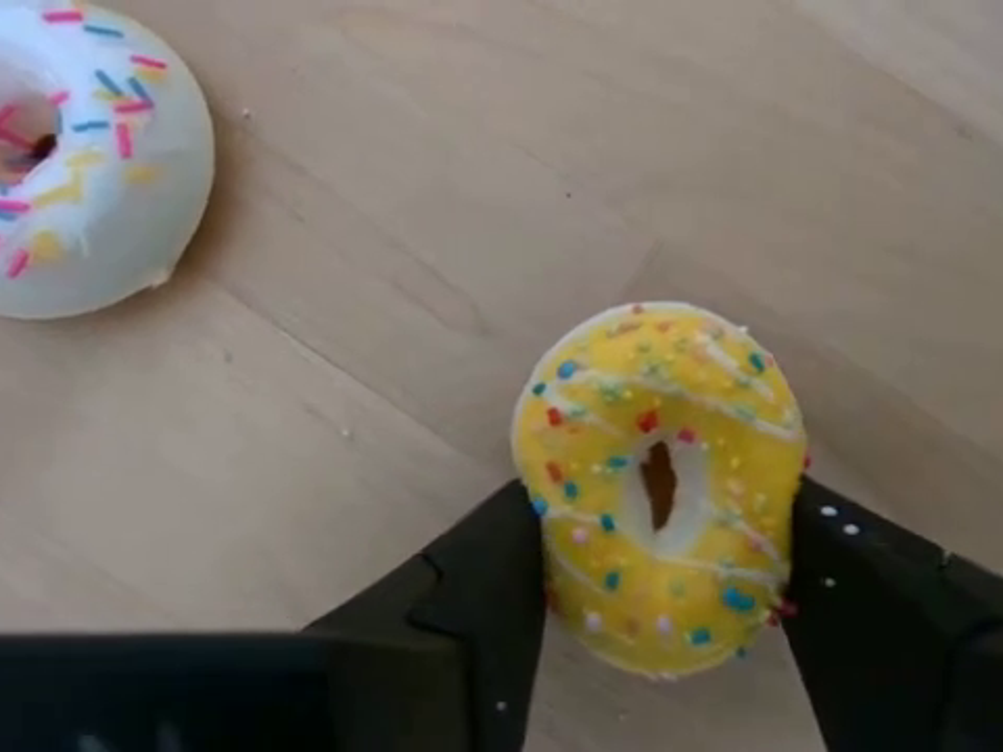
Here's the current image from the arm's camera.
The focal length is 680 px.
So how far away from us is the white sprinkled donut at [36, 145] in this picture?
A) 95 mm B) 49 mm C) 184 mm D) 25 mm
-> A) 95 mm
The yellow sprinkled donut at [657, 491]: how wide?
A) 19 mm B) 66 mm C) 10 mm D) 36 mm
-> D) 36 mm
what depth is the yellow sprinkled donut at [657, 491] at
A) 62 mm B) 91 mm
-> B) 91 mm
